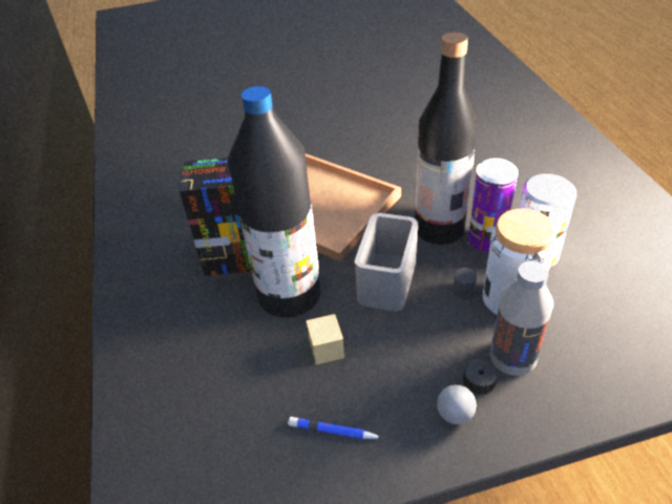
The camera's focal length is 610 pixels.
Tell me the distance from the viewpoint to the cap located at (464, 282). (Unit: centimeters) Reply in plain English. Looks like 80.7 centimetres.
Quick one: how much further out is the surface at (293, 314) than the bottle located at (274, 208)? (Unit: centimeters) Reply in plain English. Around 12.9 centimetres deeper.
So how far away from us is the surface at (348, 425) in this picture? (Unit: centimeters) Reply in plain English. About 70.1 centimetres from the camera.
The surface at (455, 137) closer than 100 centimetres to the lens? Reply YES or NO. YES
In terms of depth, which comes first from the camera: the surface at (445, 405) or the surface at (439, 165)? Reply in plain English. That's the surface at (445, 405).
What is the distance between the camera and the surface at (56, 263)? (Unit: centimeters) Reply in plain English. Somewhere near 112.5 centimetres.
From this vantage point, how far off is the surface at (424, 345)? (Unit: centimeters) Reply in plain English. Estimated at 77.5 centimetres.
